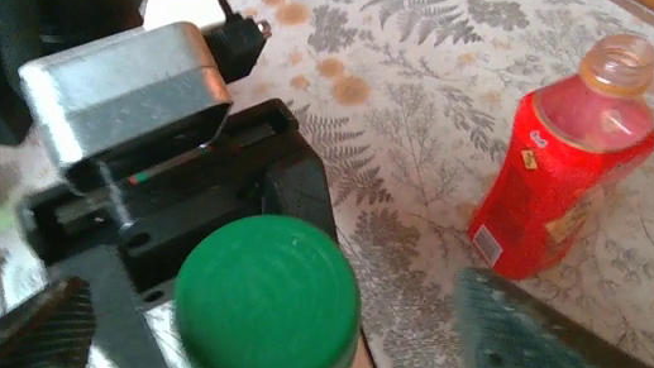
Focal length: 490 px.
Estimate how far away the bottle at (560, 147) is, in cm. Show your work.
Actual size ≈ 6.7 cm
Edge pixels: (518, 111), (609, 188)
Size in pixels = √((609 − 518)² + (188 − 111)²) = 119 px
Depth = focal length × actual size ÷ size in pixels = 490 × 6.7 ÷ 119 = 27.6 cm
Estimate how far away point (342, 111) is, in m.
0.51
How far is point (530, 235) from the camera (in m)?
0.32
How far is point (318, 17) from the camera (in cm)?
60.5
